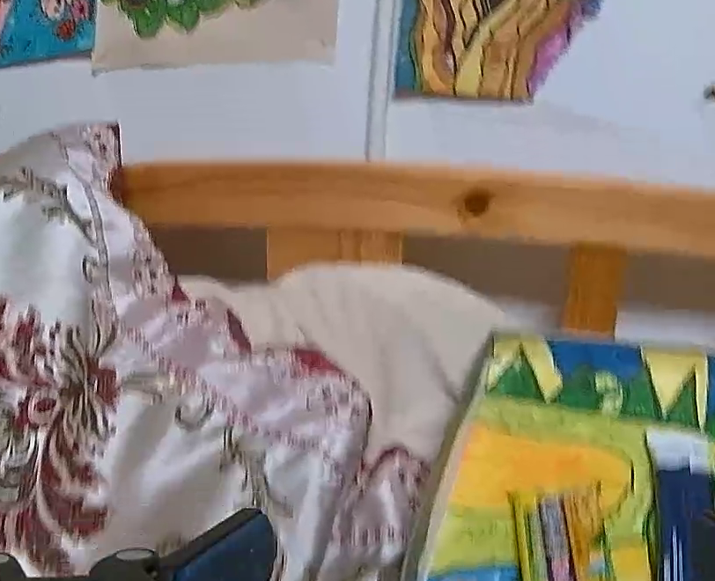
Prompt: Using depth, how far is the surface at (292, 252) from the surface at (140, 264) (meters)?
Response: That's roughly 0.136 meters.

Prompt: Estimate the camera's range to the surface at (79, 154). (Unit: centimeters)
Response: Somewhere near 49.7 centimeters.

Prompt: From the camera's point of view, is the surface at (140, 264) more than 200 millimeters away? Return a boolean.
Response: True

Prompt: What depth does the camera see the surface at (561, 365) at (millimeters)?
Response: It's about 486 millimeters away.

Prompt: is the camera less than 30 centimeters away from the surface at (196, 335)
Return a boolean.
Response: False

